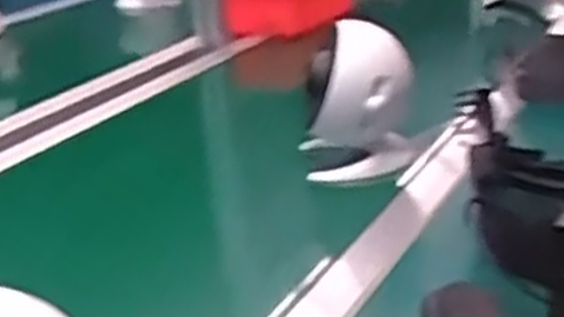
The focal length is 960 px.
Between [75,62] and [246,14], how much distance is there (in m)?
0.435

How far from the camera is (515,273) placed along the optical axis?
0.664m

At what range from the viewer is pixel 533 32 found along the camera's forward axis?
1528 mm

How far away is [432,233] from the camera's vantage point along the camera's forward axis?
0.776 meters

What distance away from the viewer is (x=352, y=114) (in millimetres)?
879

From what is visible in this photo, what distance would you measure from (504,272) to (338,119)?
279 millimetres

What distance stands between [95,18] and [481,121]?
87.1 centimetres

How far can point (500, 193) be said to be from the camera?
0.723m

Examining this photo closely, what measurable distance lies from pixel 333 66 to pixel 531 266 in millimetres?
302

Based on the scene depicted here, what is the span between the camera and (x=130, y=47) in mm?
1702

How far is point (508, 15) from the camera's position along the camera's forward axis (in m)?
1.531

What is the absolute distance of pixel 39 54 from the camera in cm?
171.3

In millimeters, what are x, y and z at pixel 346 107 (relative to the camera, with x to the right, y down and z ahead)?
(60, -47, 878)

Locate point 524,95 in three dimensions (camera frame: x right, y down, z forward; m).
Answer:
(0.269, -0.069, 1.042)

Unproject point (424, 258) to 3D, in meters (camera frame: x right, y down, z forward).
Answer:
(0.114, 0.080, 0.765)

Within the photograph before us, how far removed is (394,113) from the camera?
0.849m
